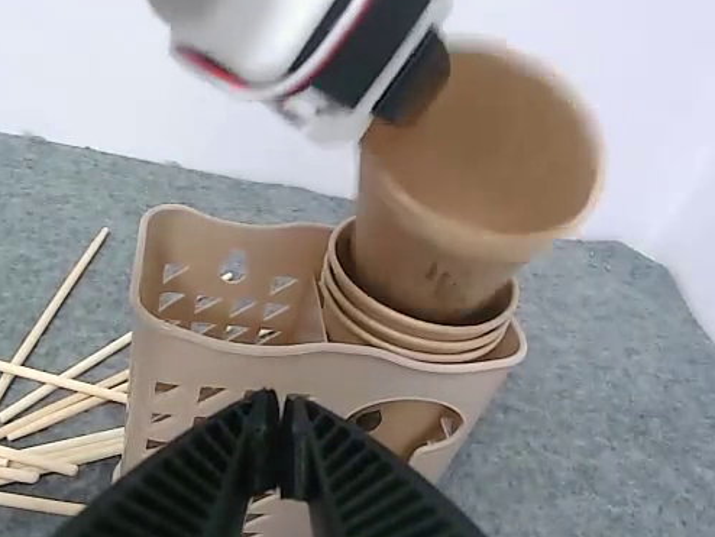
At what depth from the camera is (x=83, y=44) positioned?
0.513 m

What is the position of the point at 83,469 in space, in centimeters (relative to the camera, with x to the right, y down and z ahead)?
(-13.7, 10.1, 32.1)

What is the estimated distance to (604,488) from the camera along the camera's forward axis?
42.4 cm

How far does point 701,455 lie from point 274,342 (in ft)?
1.157

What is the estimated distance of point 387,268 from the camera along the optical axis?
0.214m

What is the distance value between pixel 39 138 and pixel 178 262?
1.181ft

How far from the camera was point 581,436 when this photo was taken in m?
0.457

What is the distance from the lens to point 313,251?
0.910 ft

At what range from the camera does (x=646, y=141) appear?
0.653 m

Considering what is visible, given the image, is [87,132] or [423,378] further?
[87,132]

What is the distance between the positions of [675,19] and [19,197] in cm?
56.1

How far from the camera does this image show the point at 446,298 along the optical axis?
21.6 cm

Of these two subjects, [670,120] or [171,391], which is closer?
[171,391]

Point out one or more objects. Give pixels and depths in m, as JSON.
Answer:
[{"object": "cup", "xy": [481, 184], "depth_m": 0.237}, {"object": "beige basket", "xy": [226, 371], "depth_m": 0.212}]

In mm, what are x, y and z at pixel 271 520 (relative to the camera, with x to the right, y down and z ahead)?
(-37, 109, 279)

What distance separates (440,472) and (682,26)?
498 mm

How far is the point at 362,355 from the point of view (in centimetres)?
21.9

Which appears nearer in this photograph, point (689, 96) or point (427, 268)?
point (427, 268)
